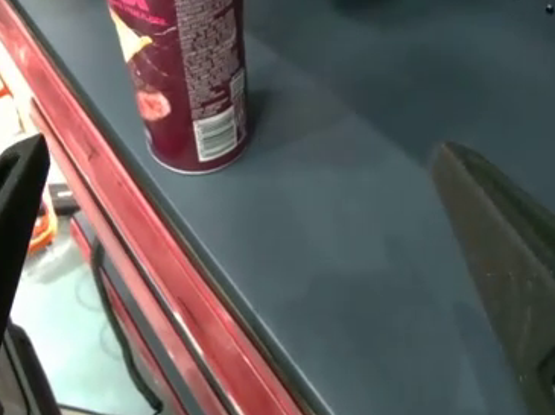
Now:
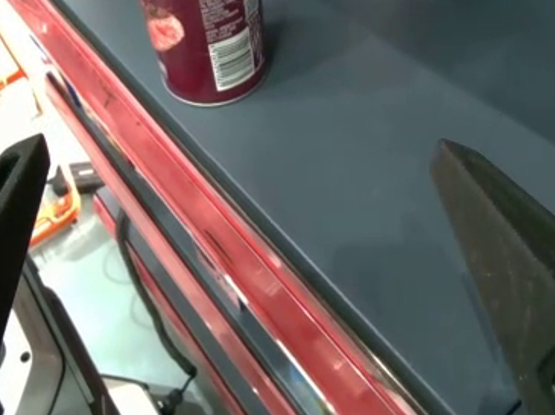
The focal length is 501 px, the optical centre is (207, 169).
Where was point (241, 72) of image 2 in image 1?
[223, 145]
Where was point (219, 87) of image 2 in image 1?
[202, 158]
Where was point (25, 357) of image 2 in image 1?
out of view
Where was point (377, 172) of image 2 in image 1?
[347, 258]
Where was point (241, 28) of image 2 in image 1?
[225, 107]
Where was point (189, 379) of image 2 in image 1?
[155, 414]
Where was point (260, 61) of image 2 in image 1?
[243, 134]
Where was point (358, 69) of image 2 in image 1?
[335, 149]
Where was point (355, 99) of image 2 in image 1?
[330, 180]
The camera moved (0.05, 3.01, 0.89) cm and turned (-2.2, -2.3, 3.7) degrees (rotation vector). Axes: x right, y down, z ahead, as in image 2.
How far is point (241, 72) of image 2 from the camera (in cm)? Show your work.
Same point in image 1: (223, 145)
Lens distortion: small
Corrected for the turn = (223, 145) rotated by (2.2, 2.3, -3.7) degrees = (241, 124)
Parallax in y = 124 − 72 = 52 px
Pixels from centre = 124 − 169 = -45 px
Depth = (focal length × move down − pixels from centre × move ahead) / parallax = (501 × 3.01 − (-45) × 0.89) / 52 = (1508.01 − (-40.05)) / 52 = 1548.06 / 52 = 29.8 cm
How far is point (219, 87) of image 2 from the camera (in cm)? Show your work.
Same point in image 1: (202, 158)
Lens distortion: small
Corrected for the turn = (202, 158) rotated by (2.2, 2.3, -3.7) degrees = (221, 138)
Parallax in y = 138 − 87 = 51 px
Pixels from centre = 138 − 169 = -31 px
Depth = (focal length × move down − pixels from centre × move ahead) / parallax = (501 × 3.01 − (-31) × 0.89) / 51 = (1508.01 − (-27.59)) / 51 = 1535.6 / 51 = 30.1 cm
